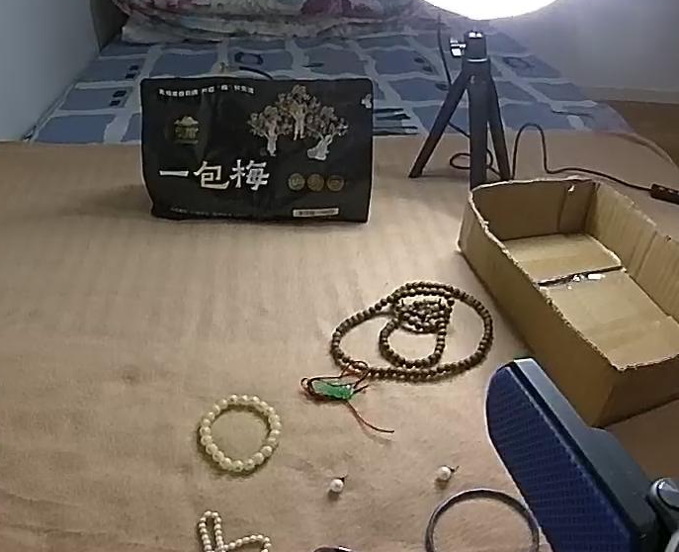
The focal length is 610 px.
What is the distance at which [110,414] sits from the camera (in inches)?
15.86

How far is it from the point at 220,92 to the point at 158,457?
0.36 meters

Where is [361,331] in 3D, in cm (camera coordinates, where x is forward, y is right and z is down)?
(49.6, 1.8, 4.5)

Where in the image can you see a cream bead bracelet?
[238, 433]

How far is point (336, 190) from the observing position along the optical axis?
61.5cm

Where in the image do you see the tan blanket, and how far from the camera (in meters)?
(49, 354), 0.440 meters

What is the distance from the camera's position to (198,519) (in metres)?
0.35

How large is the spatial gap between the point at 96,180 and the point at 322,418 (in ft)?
1.41

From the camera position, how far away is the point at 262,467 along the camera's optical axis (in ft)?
1.26

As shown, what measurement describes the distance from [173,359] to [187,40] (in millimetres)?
1016

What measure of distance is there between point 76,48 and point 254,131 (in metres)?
0.75

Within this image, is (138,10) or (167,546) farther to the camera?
(138,10)

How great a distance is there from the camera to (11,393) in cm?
40.1

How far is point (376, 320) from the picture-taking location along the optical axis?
1.674ft

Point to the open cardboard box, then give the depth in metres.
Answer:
(671, 365), 0.384 metres

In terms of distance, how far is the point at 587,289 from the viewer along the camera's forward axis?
1.794ft

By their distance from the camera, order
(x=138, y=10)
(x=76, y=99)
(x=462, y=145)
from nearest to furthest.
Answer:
(x=462, y=145)
(x=76, y=99)
(x=138, y=10)

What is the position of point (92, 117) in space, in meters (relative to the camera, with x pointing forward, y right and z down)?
(0.893, -0.393, -0.251)

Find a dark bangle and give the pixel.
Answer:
[482,537]

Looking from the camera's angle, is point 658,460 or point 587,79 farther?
point 587,79

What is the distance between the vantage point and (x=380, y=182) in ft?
2.34
